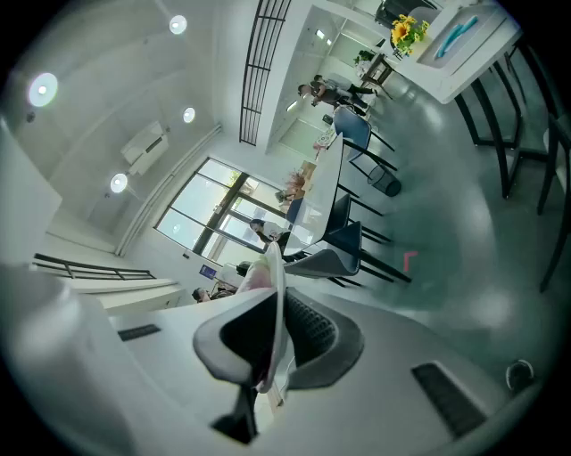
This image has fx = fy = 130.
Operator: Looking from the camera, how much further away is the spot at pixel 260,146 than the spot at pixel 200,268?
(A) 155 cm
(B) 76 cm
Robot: A
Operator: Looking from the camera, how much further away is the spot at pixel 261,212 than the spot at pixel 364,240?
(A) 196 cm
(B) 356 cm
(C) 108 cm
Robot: B
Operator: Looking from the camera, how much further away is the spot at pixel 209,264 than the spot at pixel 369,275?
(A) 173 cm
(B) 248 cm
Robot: B
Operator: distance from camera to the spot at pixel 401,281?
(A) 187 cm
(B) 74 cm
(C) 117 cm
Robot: B
